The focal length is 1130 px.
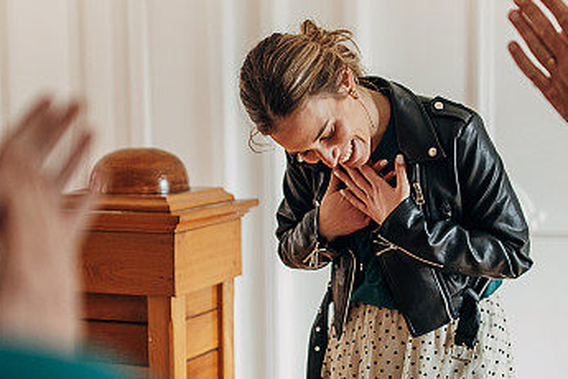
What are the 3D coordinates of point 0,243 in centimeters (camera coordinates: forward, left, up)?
(75, 19, -4)

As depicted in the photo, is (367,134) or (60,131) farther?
(367,134)

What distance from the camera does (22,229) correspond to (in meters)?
0.74

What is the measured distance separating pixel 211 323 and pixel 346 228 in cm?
63

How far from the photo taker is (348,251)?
2.63 meters

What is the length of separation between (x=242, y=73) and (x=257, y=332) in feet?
9.74

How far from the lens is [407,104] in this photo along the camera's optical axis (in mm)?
2605

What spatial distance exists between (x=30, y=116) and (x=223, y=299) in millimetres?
2265

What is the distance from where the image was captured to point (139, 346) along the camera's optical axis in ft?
9.29

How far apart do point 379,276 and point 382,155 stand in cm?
28

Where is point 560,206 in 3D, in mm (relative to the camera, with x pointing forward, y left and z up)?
(5171, -1275, -80)

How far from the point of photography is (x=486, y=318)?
102 inches

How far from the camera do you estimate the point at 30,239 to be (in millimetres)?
737

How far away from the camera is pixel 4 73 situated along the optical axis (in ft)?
19.7

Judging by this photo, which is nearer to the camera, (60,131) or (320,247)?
(60,131)

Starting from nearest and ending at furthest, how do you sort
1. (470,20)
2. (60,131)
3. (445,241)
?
1. (60,131)
2. (445,241)
3. (470,20)

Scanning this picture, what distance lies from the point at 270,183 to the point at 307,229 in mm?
2661

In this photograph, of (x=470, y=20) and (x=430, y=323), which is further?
(x=470, y=20)

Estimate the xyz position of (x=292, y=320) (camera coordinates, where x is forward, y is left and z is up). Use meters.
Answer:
(5.41, -0.04, -0.63)

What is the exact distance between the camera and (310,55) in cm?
250

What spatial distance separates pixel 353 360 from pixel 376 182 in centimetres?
42

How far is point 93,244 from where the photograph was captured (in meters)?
2.81

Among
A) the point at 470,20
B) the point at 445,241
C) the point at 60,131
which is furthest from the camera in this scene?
the point at 470,20
